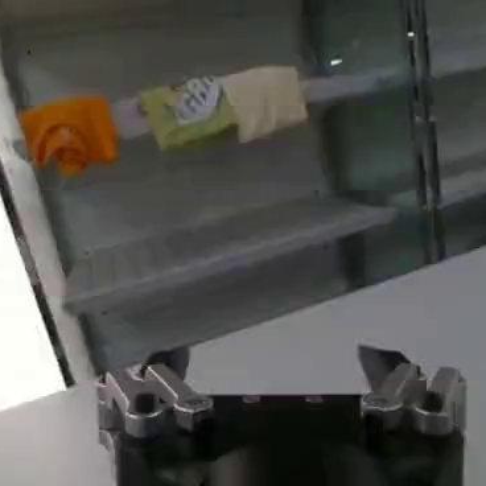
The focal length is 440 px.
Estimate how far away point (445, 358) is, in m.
0.407
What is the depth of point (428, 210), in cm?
113.2
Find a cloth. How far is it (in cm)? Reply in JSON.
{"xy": [69, 127], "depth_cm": 91.6}
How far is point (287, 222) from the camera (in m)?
1.288
